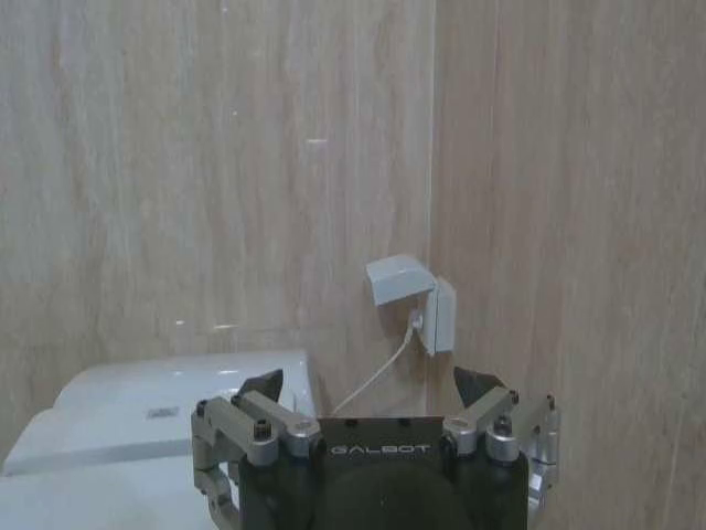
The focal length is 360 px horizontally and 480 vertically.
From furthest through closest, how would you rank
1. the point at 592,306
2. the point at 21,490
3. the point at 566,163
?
the point at 21,490
the point at 566,163
the point at 592,306

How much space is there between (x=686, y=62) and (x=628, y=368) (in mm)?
191

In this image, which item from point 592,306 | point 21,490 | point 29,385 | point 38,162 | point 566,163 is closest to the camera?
point 592,306

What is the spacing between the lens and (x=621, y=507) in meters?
0.331

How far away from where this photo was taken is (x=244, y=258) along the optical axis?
74.2 cm

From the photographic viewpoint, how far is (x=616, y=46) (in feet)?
1.085

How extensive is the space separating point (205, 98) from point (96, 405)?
440mm

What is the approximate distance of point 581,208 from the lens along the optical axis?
0.371m

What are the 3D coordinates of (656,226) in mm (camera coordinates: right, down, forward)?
(248, -26, 294)

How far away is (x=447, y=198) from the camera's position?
0.691 m

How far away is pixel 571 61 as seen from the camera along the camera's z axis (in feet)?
1.257

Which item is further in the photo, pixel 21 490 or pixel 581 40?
pixel 21 490

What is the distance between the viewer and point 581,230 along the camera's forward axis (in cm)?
37.1

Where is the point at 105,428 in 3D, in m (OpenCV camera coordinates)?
(-0.352, 0.167, 0.498)

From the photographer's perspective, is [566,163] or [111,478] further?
[111,478]

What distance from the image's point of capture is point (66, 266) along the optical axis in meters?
0.701

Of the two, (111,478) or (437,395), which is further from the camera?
(437,395)

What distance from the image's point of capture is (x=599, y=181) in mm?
349

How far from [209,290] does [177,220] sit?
0.122 m

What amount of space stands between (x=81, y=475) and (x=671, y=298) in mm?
646

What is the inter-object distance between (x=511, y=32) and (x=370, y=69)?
30.1 cm

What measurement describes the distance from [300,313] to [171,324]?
26.6 cm

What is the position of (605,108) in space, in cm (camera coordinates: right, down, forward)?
(23.8, -11.6, 34.2)
